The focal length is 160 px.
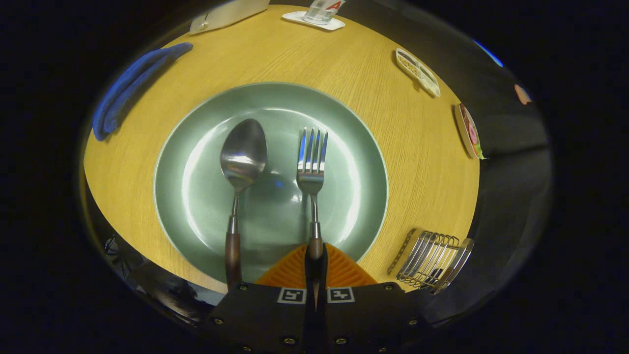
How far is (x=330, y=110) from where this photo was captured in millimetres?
132

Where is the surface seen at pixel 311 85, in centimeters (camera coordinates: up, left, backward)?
(13.0, 0.9, -15.8)

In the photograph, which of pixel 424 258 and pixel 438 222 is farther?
pixel 438 222

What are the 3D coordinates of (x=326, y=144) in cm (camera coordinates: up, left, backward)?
(3.7, -0.7, -14.3)

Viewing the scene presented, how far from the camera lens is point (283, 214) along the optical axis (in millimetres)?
135

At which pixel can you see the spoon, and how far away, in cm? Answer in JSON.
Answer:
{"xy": [243, 157], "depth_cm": 10.5}

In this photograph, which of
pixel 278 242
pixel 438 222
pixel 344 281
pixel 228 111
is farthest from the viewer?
pixel 438 222

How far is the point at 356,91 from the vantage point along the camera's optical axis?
181 millimetres

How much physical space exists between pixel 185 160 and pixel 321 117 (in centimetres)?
13.2

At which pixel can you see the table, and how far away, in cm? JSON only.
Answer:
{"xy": [417, 142], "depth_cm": 22.2}

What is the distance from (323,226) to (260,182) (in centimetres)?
7.5

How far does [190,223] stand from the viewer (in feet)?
0.320

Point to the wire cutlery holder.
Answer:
[432,260]

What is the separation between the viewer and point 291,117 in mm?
134

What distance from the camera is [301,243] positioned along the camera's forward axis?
0.138m

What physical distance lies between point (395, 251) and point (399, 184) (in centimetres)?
11.8

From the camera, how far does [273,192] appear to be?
0.133 metres

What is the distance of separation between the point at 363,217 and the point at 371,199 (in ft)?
0.071

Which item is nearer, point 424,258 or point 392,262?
point 424,258

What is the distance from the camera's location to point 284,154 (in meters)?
0.136
